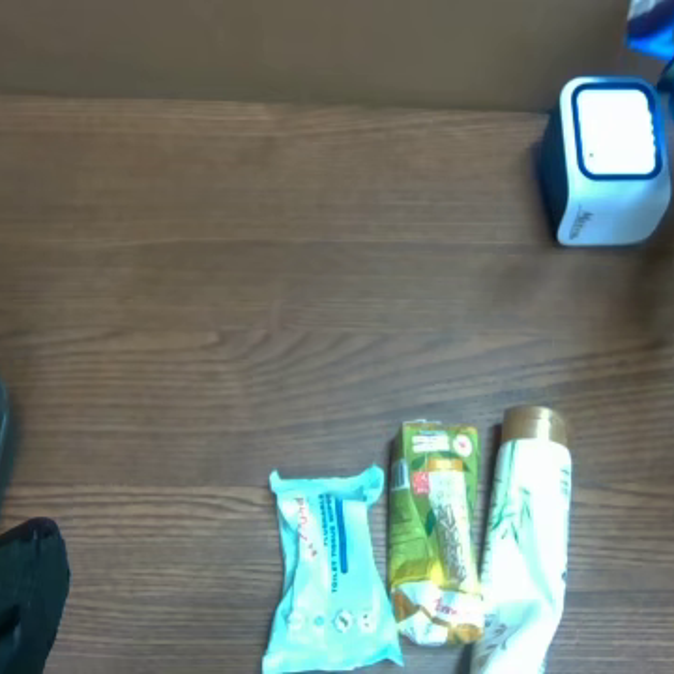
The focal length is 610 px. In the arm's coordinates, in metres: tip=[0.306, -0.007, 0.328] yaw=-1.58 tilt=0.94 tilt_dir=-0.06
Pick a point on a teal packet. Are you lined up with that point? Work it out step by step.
Teal packet: at (332, 635)
Where the gripper would land if it went straight down: (332, 628)
Error right in the picture ≈ 0.000 m
Error up in the picture ≈ -0.004 m
Picture right, in the arm's axes = (cos(yaw), sin(yaw)) = (cos(-1.58), sin(-1.58)) = (-0.009, -1.000)
Picture up, in the arm's axes = (-sin(yaw), cos(yaw)) = (1.000, -0.009)
Move = error right × picture right + error up × picture up = 0.000 × (-0.009, -1.000) + (-0.004) × (1.000, -0.009) = (-0.004, 0.000) m
New position = tip + move = (0.306, -0.007) + (-0.004, 0.000) = (0.302, -0.007) m
Length of the move = √((-0.004)² + 0.000²) = 0.004 m
Lined up (within 0.02 m)? 0.004 < 0.02, so yes
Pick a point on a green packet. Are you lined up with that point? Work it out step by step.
Green packet: at (437, 452)
Where the gripper would land if it went straight down: (332, 628)
Error right in the picture ≈ 0.063 m
Error up in the picture ≈ 0.105 m
Picture right, in the arm's axes = (cos(yaw), sin(yaw)) = (cos(-1.58), sin(-1.58)) = (-0.009, -1.000)
Picture up, in the arm's axes = (-sin(yaw), cos(yaw)) = (1.000, -0.009)
Move = error right × picture right + error up × picture up = 0.063 × (-0.009, -1.000) + 0.105 × (1.000, -0.009) = (0.104, -0.064) m
New position = tip + move = (0.306, -0.007) + (0.104, -0.064) = (0.410, -0.071) m
Length of the move = √(0.104² + (-0.064)²) = 0.122 m
Lined up (within 0.02 m)? 0.122 ≥ 0.02, so no
